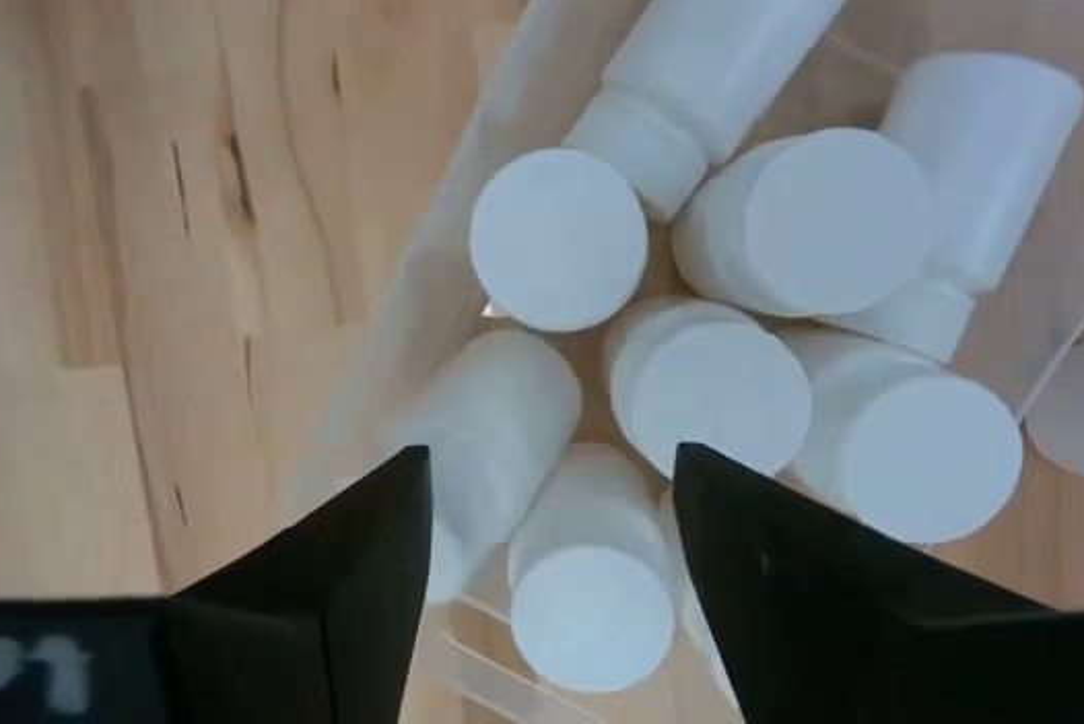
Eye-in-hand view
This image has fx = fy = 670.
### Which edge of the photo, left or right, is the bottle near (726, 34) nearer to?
right

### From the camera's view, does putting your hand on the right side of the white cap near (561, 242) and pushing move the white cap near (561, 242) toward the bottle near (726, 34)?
no

